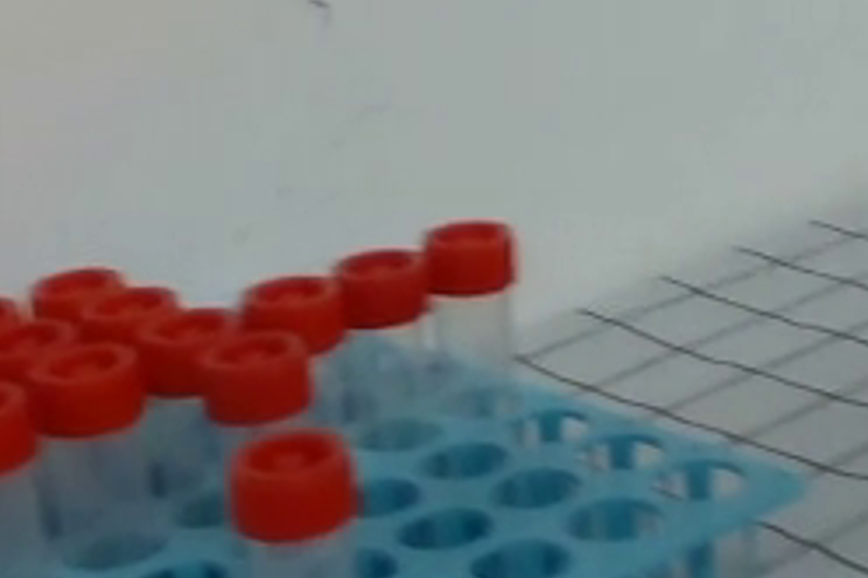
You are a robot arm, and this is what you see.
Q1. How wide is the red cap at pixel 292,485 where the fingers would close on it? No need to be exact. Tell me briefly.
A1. About 3 cm across.

